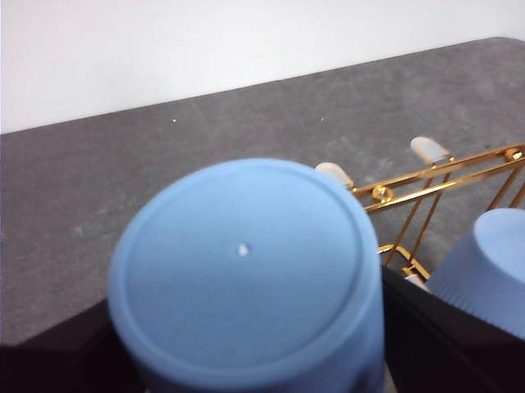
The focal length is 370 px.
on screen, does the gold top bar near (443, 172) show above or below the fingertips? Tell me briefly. The gold top bar near (443, 172) appears above the fingertips in the image.
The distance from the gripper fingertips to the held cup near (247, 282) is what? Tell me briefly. 5.5 cm in a straight line.
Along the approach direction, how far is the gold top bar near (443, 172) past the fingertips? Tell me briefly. 11.8 cm.
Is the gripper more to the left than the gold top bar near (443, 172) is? Yes
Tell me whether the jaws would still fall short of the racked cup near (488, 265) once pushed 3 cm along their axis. Yes
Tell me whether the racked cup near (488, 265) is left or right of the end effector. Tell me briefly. Right, as far as I can tell.
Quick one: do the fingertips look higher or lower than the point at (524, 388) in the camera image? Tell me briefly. In the camera image, the fingertips appear higher than the point at (524, 388).
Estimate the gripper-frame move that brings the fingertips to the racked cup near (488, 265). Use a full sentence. Go 12.3 cm to the right, 3.8 cm down and 6.7 cm forward.
